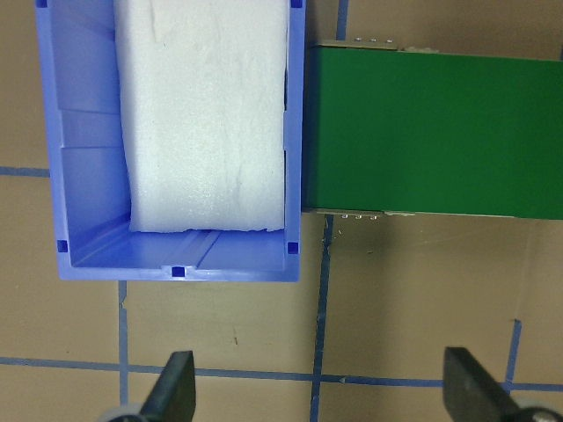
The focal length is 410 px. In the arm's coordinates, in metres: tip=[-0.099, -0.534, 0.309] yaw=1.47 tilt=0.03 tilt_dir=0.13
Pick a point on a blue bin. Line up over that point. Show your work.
Blue bin: at (98, 248)
Where the gripper would land: (299, 252)
Error right in the picture ≈ -0.185 m
Error up in the picture ≈ -0.003 m
Picture right, in the arm's axes = (cos(yaw), sin(yaw)) = (cos(1.47), sin(1.47)) = (0.101, 0.995)
Picture up, in the arm's axes = (-sin(yaw), cos(yaw)) = (-0.995, 0.101)
Move = error right × picture right + error up × picture up = -0.185 × (0.101, 0.995) + (-0.003) × (-0.995, 0.101) = (-0.016, -0.184) m
New position = tip + move = (-0.099, -0.534) + (-0.016, -0.184) = (-0.115, -0.718) m
Length of the move = √((-0.016)² + (-0.184)²) = 0.185 m
Lined up before the move (within 0.02 m)? 0.185 ≥ 0.02, so no
